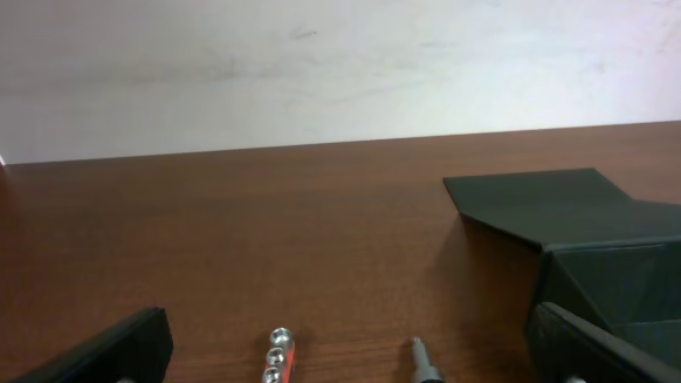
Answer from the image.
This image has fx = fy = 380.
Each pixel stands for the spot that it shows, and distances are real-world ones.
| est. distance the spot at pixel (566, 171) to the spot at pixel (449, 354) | 35 cm |
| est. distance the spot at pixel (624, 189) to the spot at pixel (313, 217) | 38 cm |
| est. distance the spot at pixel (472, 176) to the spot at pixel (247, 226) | 30 cm |
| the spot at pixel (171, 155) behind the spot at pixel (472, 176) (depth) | 13 cm |
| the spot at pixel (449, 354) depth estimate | 28 cm |
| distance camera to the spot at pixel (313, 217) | 45 cm |
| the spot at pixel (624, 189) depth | 45 cm |
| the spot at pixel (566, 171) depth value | 50 cm |
